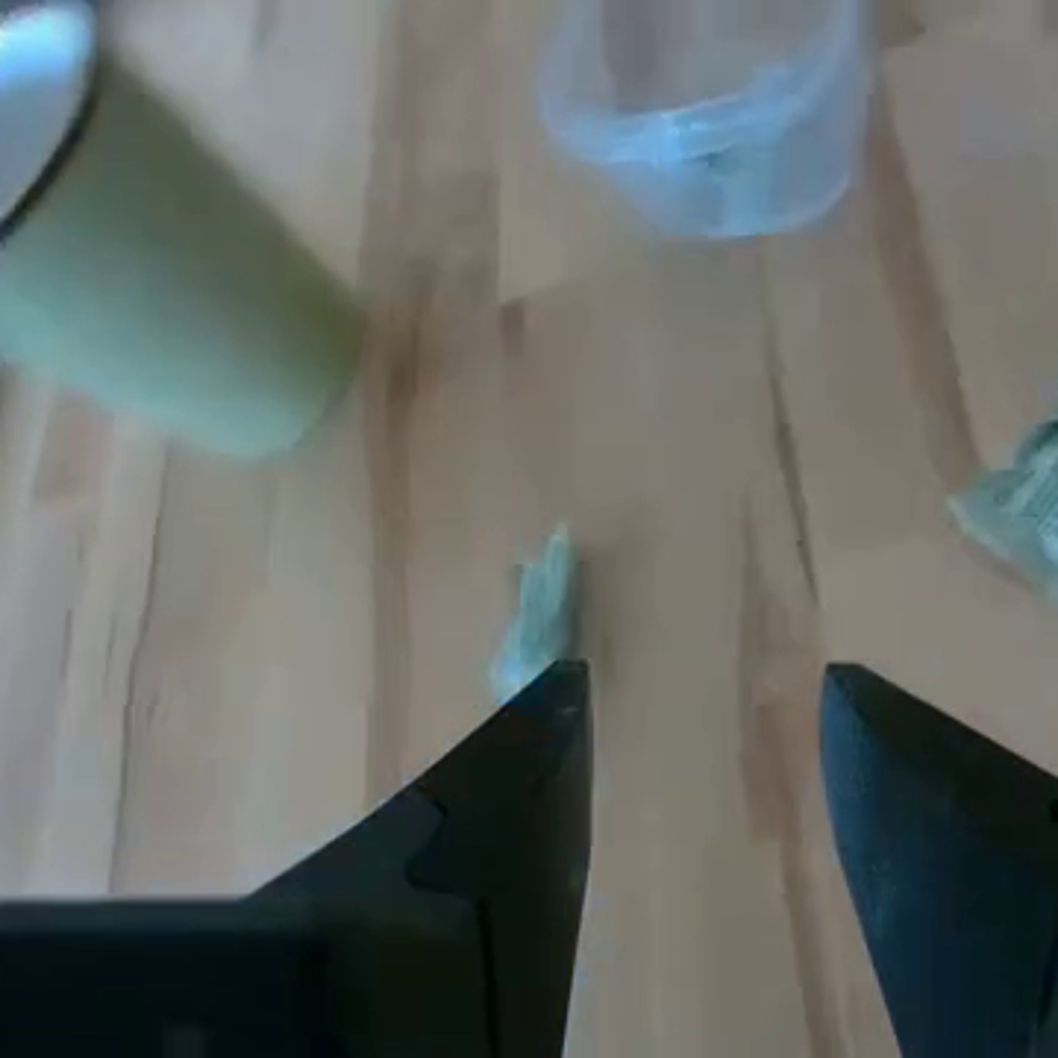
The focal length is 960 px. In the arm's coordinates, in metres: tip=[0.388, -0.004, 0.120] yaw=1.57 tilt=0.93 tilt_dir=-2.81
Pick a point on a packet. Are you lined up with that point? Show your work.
Packet: pixel (530, 612)
Where the gripper would land if lowered vertically: (887, 865)
Gap right in the image ≈ -0.083 m
Gap up in the image ≈ 0.070 m
Image right, in the arm's axes = (cos(yaw), sin(yaw)) = (cos(1.57), sin(1.57)) = (0.001, 1.000)
Image up, in the arm's axes = (-sin(yaw), cos(yaw)) = (-1.000, 0.001)
Move = gap right * image right + gap up * image up = -0.083 * (0.001, 1.000) + 0.070 * (-1.000, 0.001) = (-0.070, -0.083) m
Goal = tip + move = (0.388, -0.004) + (-0.070, -0.083) = (0.318, -0.087) m
Distance to move = sqrt((-0.070)^2 + (-0.083)^2) = 0.109 m
Lined up (within 0.02 m)? 0.109 >= 0.02, so no
